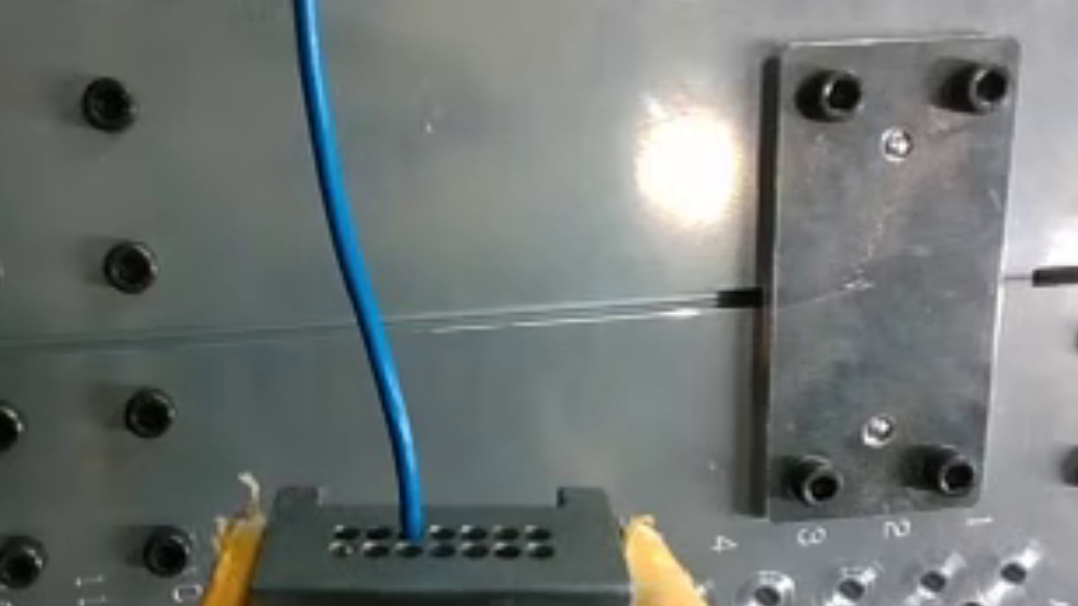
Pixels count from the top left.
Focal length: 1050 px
**Question:** What would you say the width of the small screwed metal plate is? Answer in a sentence.
**Answer:** A grasp on the small screwed metal plate requires a jaw opening of about 5.2 cm.

**Question:** So how long's the small screwed metal plate? Answer in a sentence.
**Answer:** Measured end to end, the small screwed metal plate is approximately 10.0 cm.

